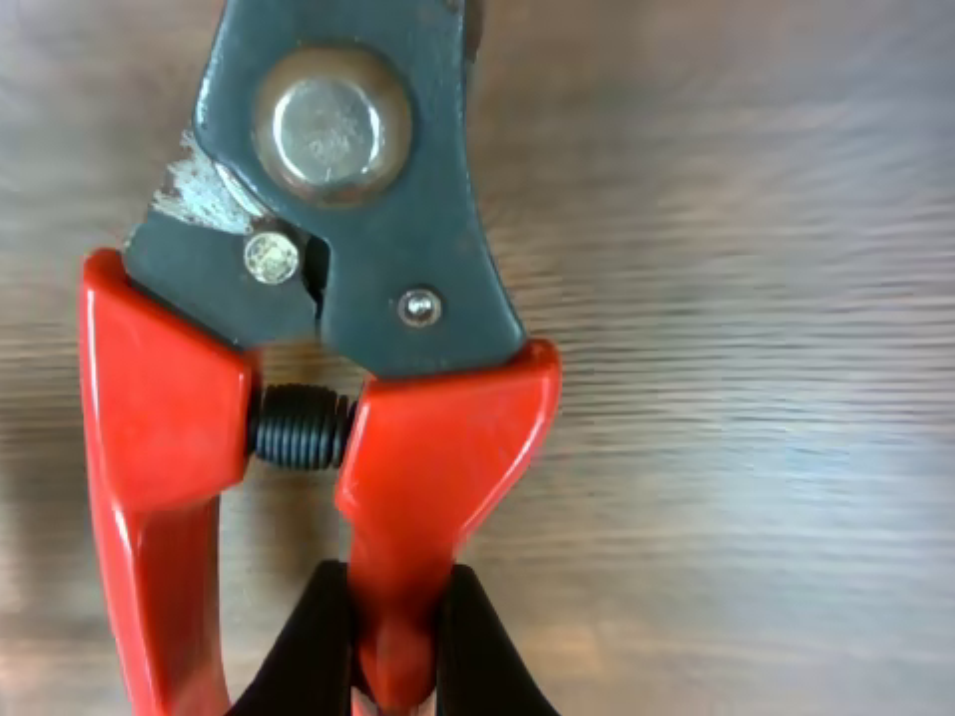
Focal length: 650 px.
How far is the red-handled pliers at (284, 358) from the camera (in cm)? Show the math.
Real span ≈ 5.3 cm
Edge pixels: (82, 358), (557, 358)
Span in pixels = 557 − 82 = 475 px
Distance from the camera = focal length × real span ÷ span in pixels = 650 × 5.3 ÷ 475 = 7.3 cm
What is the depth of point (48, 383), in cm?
11.1
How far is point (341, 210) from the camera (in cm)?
6.7
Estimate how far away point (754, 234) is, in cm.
9.5
